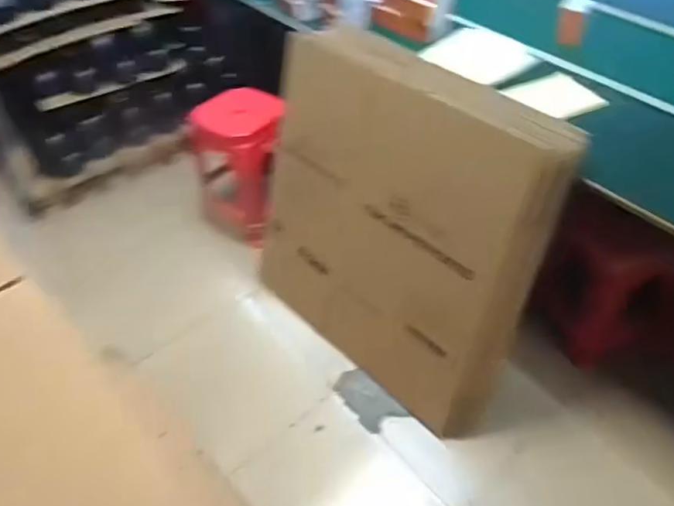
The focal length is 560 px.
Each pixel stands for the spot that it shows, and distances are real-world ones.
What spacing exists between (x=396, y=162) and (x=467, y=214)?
0.234 m

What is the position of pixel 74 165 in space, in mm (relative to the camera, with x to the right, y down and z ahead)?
(-932, -326, 2159)

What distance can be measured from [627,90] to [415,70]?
2.108ft

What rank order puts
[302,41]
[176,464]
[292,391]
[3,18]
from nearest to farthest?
[176,464] < [302,41] < [292,391] < [3,18]

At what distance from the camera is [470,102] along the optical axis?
1.202 metres

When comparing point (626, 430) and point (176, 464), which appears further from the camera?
point (626, 430)

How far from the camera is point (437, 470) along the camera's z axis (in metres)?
1.466

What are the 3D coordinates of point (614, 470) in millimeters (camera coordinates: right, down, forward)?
(712, 551, 1381)

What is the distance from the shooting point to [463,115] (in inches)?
46.31

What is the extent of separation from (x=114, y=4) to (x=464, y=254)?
164.1cm

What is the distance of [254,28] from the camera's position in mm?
2253

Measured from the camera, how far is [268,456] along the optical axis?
1.491 m

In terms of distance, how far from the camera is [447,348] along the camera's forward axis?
55.47 inches

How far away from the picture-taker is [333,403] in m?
1.607

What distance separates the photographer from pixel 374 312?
5.163ft

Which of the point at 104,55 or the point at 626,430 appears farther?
the point at 104,55

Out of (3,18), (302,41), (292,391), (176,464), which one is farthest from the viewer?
(3,18)

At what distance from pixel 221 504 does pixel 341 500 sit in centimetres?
37.8

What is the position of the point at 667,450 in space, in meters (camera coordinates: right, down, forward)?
(0.944, 0.562, 1.518)

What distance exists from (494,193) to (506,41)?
0.669 metres

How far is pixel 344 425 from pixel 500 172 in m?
0.837

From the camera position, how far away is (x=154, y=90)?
2.255 m

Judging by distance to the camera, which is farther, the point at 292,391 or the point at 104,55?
the point at 104,55
